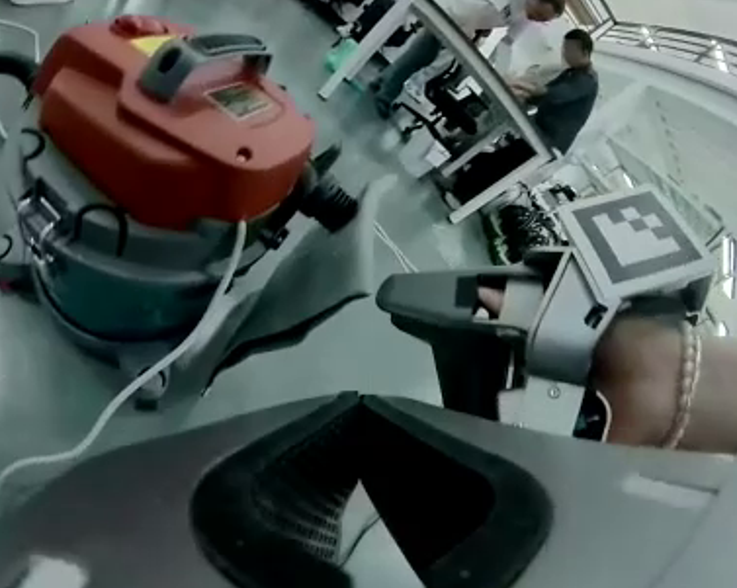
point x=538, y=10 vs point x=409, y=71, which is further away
point x=409, y=71

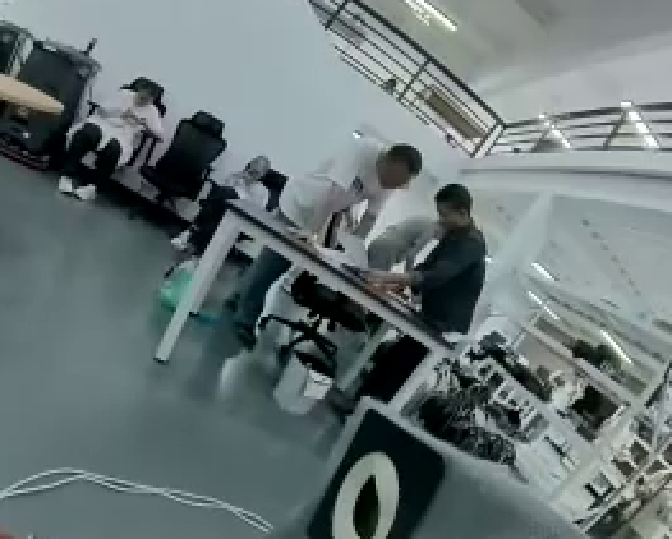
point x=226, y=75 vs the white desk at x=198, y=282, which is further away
point x=226, y=75

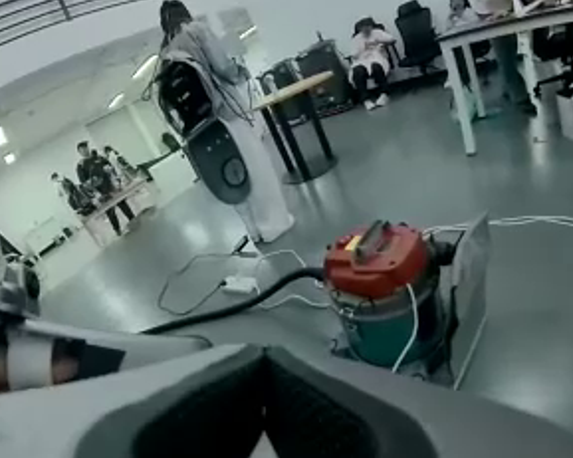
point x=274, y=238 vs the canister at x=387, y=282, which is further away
point x=274, y=238

